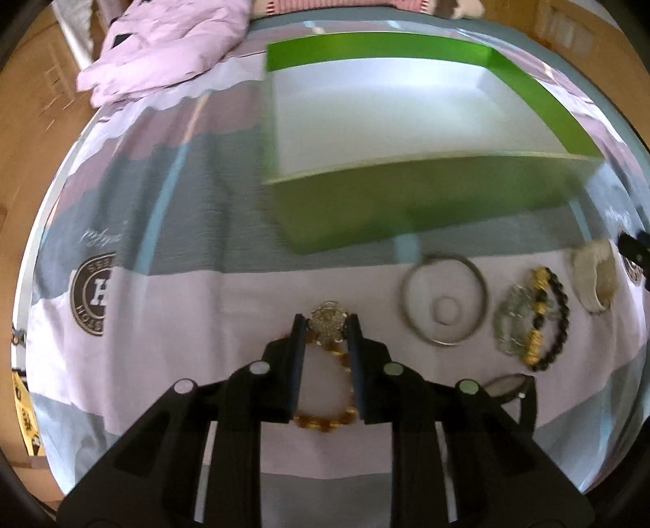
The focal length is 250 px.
What's the distance to pixel (393, 202) from the camera position? Roughly is fine. Spell it out. twelve centimetres
How far is pixel (176, 307) located from pixel (396, 127)? Roughly is fine. Spell it out. twenty-four centimetres
Tell me the distance from the viewpoint to pixel (344, 352). Roughly is fine. Spell it out. thirteen centimetres
Let me know whether pixel (199, 236) is farther from the camera than 30 centimetres. Return a boolean. false
From this vantage point, how far off is pixel (461, 189)? Roughly is fine. Spell it out. twelve centimetres
